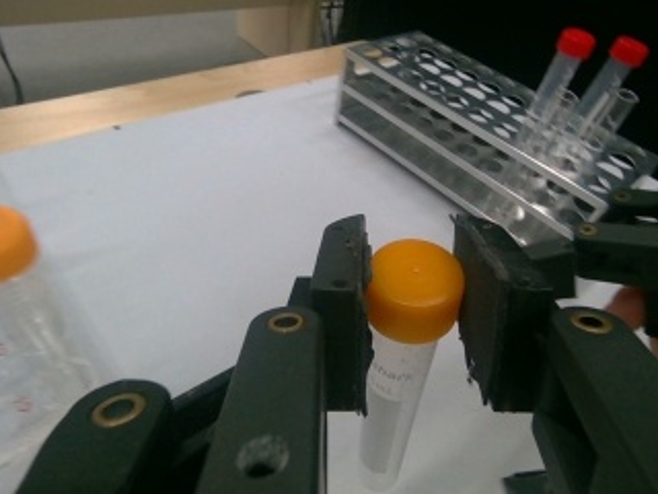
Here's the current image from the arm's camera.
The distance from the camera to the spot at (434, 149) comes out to 34.5 centimetres.
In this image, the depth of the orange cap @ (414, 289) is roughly 8.8 centimetres.
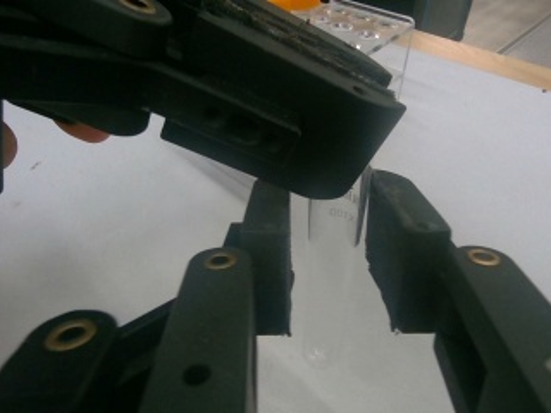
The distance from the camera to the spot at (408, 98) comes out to 33.3 centimetres.
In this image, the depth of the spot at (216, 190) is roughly 26.4 centimetres.
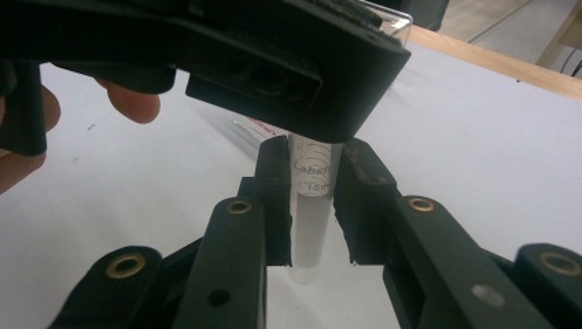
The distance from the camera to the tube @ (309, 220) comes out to 9.9 centimetres.
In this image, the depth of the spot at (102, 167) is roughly 23.8 centimetres.
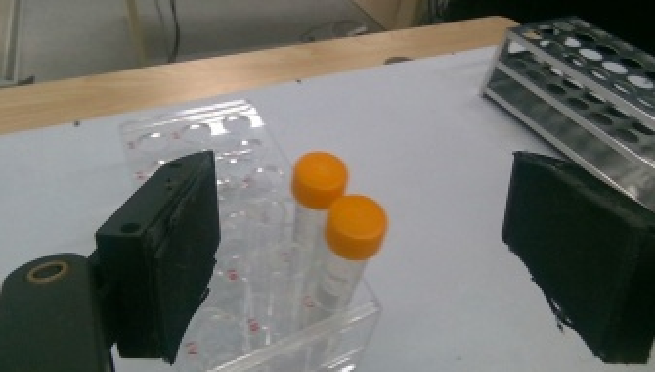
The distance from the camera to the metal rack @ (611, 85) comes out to 33.0 centimetres.
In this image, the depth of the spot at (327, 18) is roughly 207.6 centimetres.
